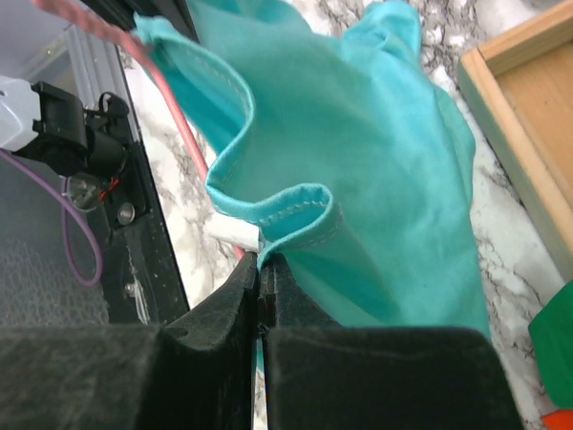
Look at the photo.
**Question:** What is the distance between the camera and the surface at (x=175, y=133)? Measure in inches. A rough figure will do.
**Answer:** about 20 inches

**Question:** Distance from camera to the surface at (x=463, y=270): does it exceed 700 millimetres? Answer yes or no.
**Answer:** no

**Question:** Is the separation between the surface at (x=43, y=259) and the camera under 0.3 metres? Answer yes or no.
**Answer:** no

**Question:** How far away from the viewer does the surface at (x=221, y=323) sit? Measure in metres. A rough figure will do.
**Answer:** about 0.08 metres

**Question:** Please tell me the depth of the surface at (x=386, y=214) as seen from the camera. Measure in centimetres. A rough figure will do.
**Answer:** about 31 centimetres

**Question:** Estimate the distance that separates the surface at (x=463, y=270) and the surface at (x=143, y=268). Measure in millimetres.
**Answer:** about 383 millimetres

